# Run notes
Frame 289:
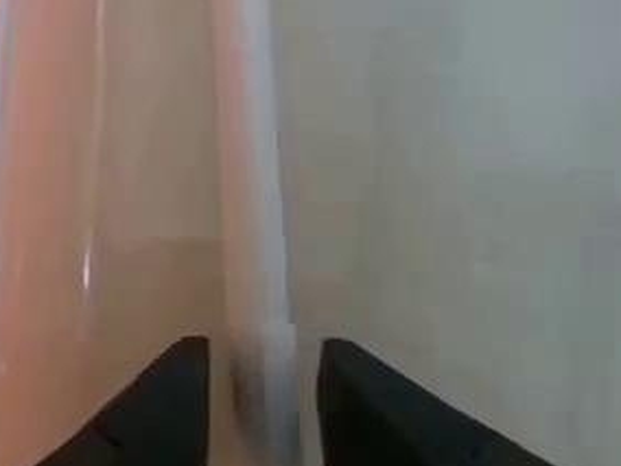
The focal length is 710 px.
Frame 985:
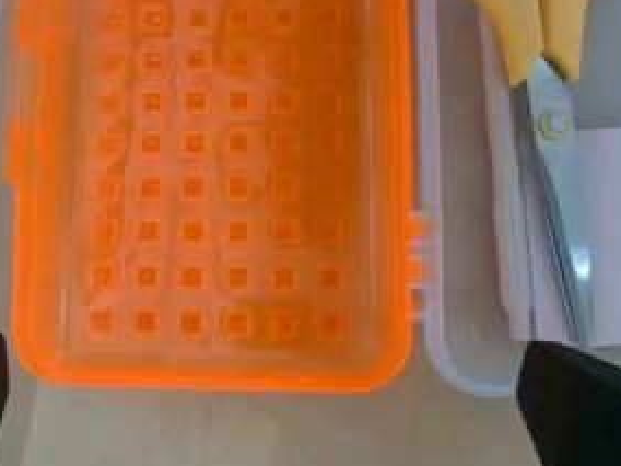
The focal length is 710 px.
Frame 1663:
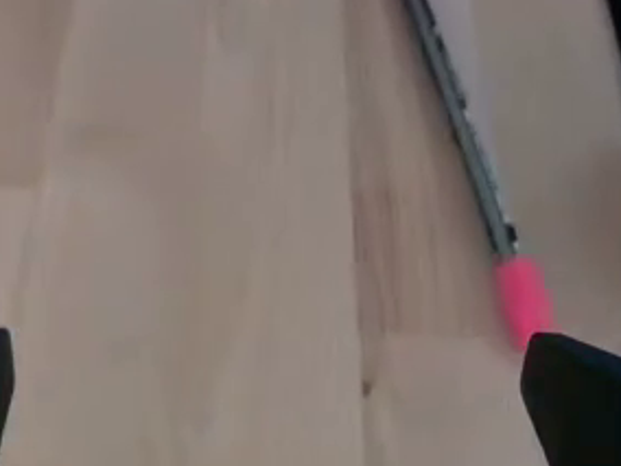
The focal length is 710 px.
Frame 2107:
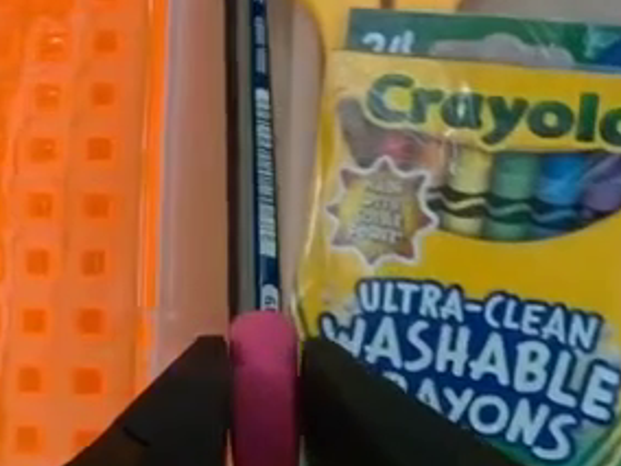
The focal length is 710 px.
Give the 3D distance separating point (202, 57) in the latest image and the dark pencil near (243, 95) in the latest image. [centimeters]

4.4cm

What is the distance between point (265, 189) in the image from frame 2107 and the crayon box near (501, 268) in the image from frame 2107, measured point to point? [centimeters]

4.7cm

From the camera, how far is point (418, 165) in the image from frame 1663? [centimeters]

23.0cm

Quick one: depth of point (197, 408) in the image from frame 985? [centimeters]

26.1cm

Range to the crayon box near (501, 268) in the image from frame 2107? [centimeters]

14.1cm

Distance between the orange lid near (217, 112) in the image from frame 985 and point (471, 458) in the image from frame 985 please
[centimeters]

15.8cm

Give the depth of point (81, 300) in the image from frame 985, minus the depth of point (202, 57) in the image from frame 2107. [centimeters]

7.1cm

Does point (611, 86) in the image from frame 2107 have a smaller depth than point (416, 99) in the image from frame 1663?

yes

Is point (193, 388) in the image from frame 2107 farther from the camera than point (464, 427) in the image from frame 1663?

no

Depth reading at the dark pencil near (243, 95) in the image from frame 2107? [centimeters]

15.0cm

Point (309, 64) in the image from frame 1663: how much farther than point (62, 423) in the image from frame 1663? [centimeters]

6.4cm

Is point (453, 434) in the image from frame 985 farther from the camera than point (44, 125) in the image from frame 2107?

yes

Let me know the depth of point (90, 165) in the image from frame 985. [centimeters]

27.1cm

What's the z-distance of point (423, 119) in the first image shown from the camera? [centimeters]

12.8cm

